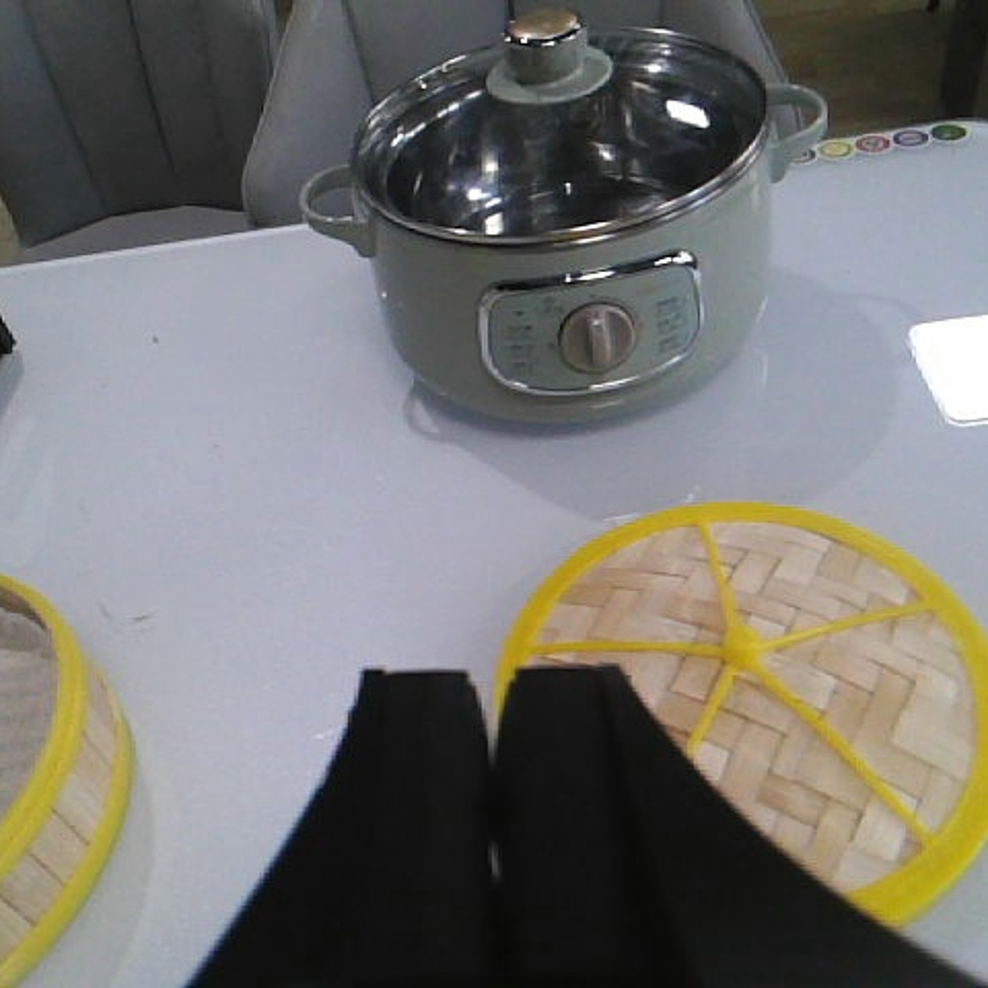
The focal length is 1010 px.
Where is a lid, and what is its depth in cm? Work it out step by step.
Position in the image: (678, 122)
Edge pixels: (363, 126), (762, 126)
Size in the image = 762 - 363 = 399 px
Physical size ~ 23.3 cm
Depth = focal length * physical size / size in the image = 1010 * 23.3 / 399 = 59.0 cm
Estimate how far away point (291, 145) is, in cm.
88.0
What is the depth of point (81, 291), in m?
0.81
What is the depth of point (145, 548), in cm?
59.5
